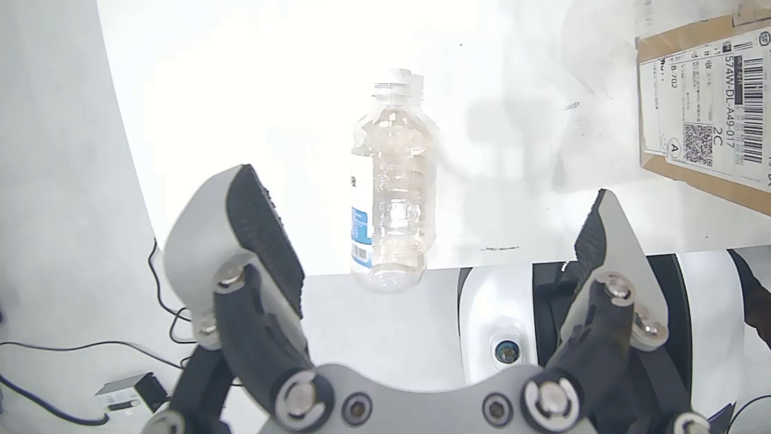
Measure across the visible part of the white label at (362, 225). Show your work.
Real size ~ 9.0 cm
Edges: (362, 155), (362, 266)
Size in pixels = 266 - 155 = 111 px
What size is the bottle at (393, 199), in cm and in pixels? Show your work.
Real size ~ 19.0 cm
Edges: (393, 69), (393, 292)
Size in pixels = 292 - 69 = 223 px
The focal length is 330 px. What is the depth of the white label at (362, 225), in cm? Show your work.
Distance from the camera = focal length * real size / size in pixels = 330 * 9.0 / 111 = 26.8 cm
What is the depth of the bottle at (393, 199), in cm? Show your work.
Distance from the camera = focal length * real size / size in pixels = 330 * 19.0 / 223 = 28.1 cm
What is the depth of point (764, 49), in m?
0.16
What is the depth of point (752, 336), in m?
1.00
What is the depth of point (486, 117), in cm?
29.4
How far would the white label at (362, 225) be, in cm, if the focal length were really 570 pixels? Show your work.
Distance from the camera = focal length * real size / size in pixels = 570 * 9.0 / 111 = 46.2 cm
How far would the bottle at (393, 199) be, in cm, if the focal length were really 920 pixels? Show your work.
Distance from the camera = focal length * real size / size in pixels = 920 * 19.0 / 223 = 78.4 cm
